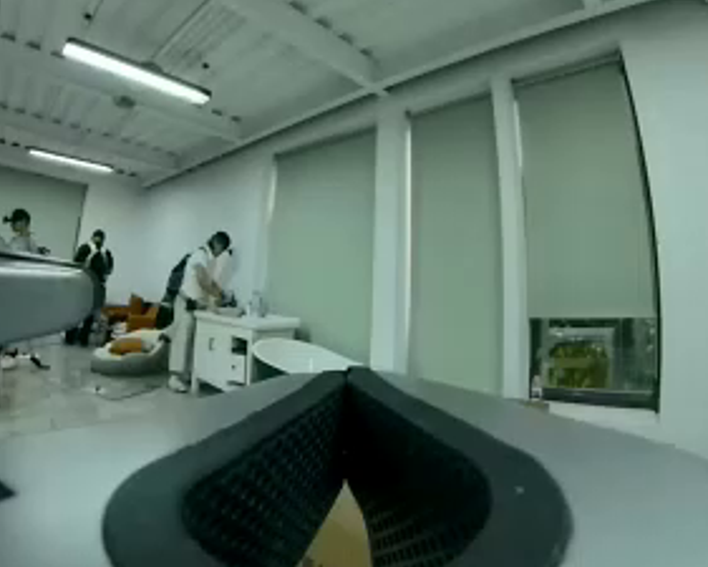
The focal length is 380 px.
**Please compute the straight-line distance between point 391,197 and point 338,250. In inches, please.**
about 27.9 inches

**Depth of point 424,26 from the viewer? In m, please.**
about 2.173 metres

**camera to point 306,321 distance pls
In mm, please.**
about 3448 millimetres

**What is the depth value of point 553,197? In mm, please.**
about 2130 millimetres

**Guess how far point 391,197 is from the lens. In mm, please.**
about 2806 millimetres

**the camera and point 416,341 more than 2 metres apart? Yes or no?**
yes

